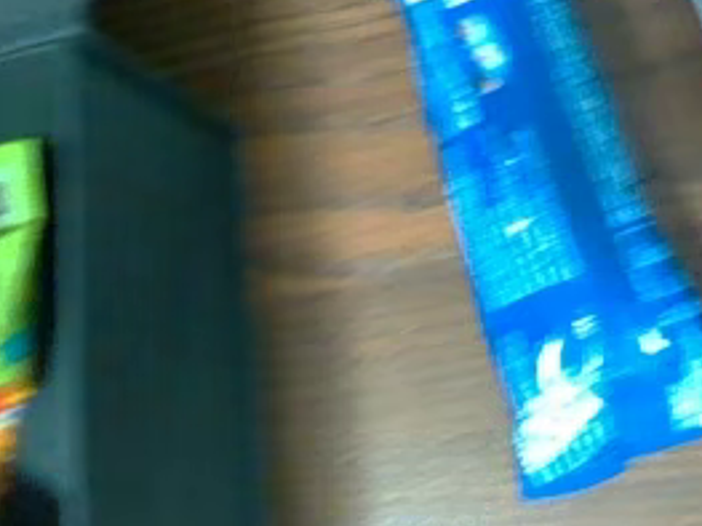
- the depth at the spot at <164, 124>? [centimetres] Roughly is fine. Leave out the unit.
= 24
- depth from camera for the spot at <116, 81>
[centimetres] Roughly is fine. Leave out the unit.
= 22
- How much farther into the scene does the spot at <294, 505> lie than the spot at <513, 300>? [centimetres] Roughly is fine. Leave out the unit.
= 4
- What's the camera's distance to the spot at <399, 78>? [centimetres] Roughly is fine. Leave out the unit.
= 26
